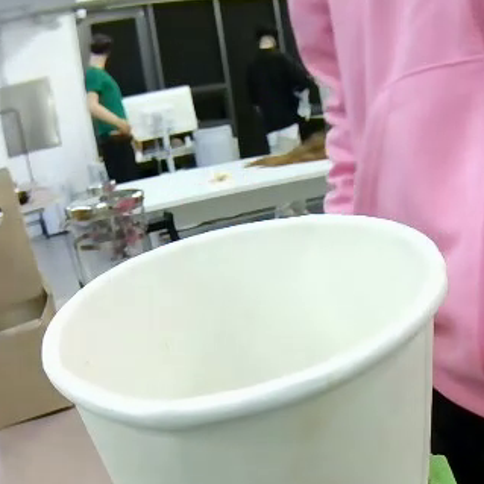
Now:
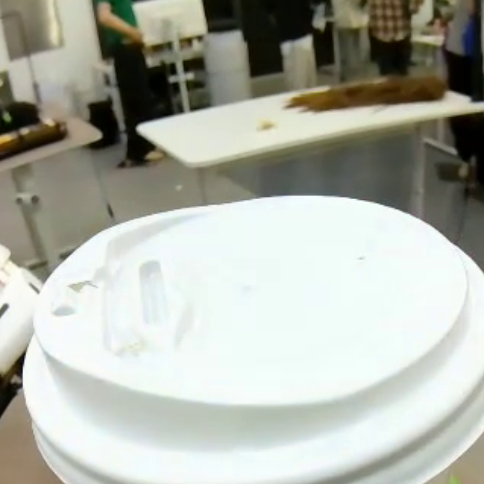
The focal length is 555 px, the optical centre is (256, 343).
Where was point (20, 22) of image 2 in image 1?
[18, 118]
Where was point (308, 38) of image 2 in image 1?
[294, 128]
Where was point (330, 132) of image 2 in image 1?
[283, 178]
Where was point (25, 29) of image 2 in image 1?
[22, 126]
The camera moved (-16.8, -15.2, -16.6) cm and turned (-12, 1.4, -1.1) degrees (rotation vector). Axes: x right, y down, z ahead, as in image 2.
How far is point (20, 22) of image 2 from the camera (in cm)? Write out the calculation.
Same point in image 1: (18, 118)
Lens distortion: too large to triangulate
Depth ≈ 480.8 cm
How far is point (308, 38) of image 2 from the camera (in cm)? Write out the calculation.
Same point in image 1: (294, 128)
Lens distortion: too large to triangulate
Depth ≈ 396.8 cm
